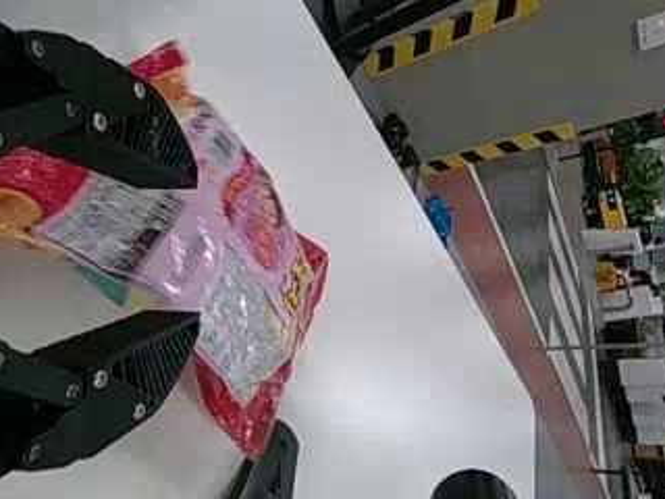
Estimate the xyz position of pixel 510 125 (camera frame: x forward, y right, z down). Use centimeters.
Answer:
(214.3, 85.7, -59.7)

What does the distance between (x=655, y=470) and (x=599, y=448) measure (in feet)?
14.892

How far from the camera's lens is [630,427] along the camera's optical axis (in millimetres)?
9096

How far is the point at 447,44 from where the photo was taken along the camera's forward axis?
1985 mm

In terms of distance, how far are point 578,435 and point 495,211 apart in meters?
3.462

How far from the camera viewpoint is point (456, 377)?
0.704 metres

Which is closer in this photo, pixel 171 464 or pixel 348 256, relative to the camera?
pixel 171 464

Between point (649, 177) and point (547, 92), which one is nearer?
point (547, 92)

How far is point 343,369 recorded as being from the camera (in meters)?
0.468

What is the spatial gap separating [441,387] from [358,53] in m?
1.838

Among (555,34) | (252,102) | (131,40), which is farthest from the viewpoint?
(555,34)

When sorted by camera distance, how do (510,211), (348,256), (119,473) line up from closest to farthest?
(119,473) → (348,256) → (510,211)

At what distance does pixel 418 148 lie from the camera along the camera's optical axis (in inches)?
94.15

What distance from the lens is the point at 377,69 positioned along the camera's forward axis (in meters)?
2.178

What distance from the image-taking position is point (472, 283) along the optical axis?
3.050 metres

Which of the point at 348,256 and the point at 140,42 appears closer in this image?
the point at 140,42

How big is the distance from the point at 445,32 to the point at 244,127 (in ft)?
6.177

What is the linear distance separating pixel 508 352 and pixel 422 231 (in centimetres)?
317.7

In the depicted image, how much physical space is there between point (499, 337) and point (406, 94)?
204.6 cm

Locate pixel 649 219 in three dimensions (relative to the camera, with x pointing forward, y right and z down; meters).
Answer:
(8.821, 6.372, -0.607)

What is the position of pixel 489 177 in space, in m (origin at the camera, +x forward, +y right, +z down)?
(3.761, 1.323, -0.605)

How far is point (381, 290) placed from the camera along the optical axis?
553mm

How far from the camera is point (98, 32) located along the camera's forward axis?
0.934ft
